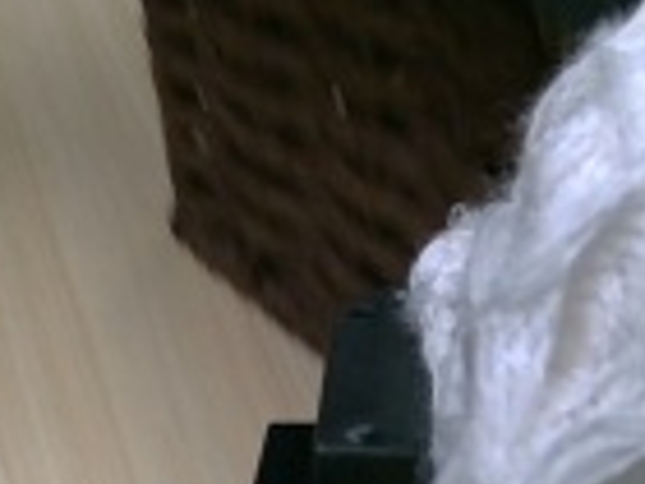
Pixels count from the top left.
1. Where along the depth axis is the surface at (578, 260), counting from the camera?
6.3 centimeters
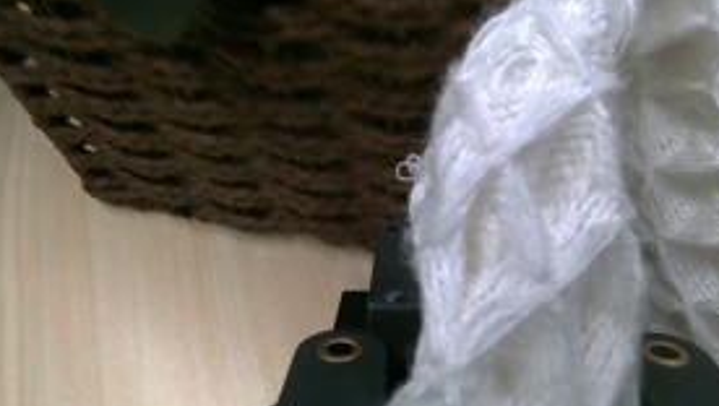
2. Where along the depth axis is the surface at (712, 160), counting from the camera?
7.9 centimeters
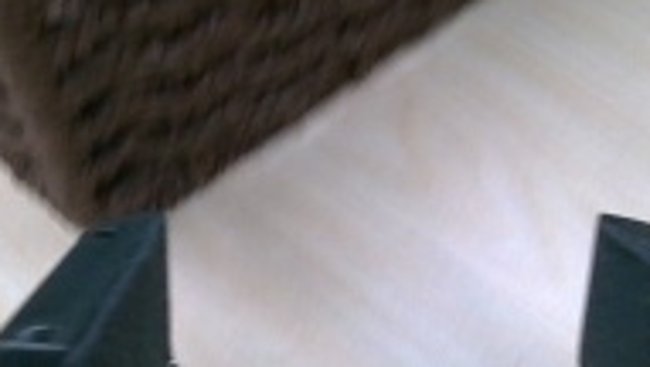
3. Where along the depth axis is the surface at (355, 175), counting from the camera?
18.9 centimeters
